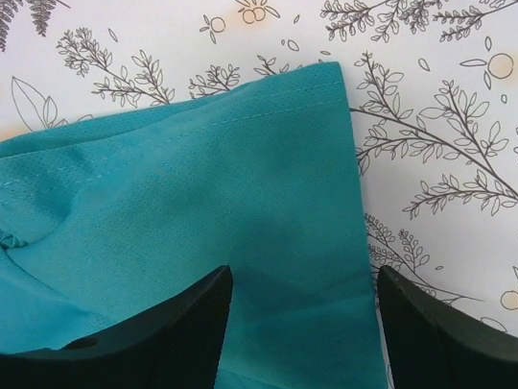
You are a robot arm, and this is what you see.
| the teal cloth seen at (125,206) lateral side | Left. |
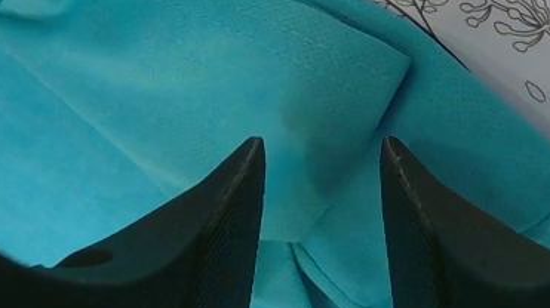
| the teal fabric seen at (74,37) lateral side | Left. |
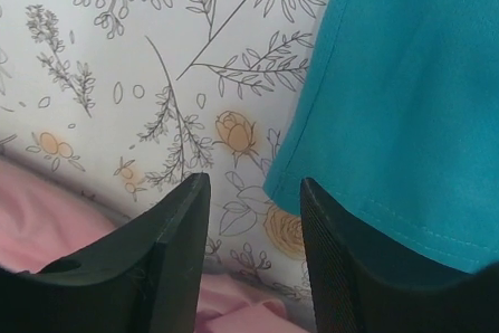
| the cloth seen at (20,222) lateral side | Left. |
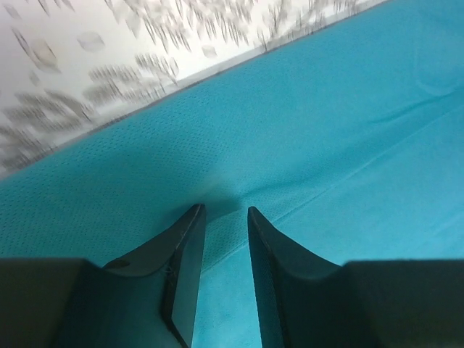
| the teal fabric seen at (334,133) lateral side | Right. |
